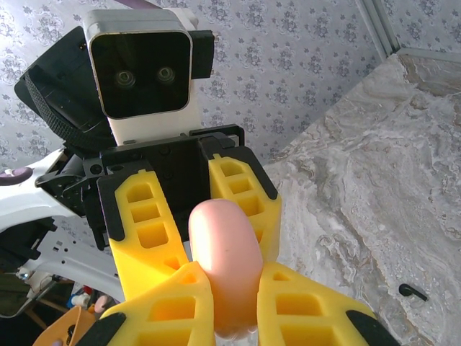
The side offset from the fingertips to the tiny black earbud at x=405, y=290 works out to 9.1 inches to the right.
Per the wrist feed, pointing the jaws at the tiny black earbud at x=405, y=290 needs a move down.
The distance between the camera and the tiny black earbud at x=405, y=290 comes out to 14.6 inches.
